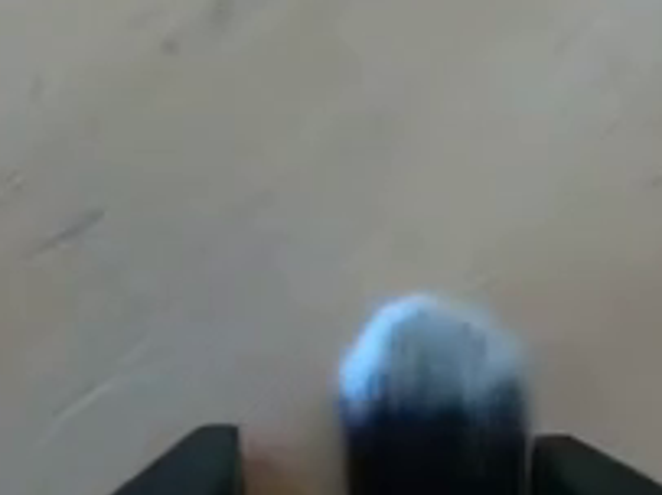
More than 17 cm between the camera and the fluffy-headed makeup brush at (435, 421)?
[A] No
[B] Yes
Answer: A
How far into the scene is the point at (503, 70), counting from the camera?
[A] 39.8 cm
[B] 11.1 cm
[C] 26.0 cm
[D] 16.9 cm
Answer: B
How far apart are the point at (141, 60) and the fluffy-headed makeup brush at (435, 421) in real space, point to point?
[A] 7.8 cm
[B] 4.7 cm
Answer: B
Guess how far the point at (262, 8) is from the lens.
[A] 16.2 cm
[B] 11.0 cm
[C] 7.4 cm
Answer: B
